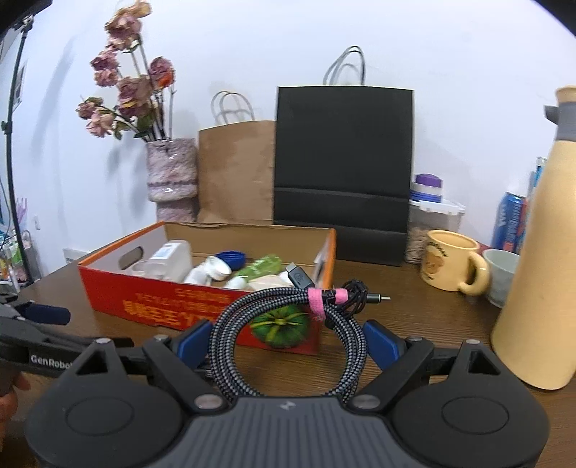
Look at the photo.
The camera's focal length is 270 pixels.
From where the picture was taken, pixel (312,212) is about 48.7cm away.
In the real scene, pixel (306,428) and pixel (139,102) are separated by 61.4cm, point to point.
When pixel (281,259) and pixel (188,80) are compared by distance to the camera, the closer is pixel (281,259).
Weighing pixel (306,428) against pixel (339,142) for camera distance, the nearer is pixel (306,428).
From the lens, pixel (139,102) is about 42.5cm away.
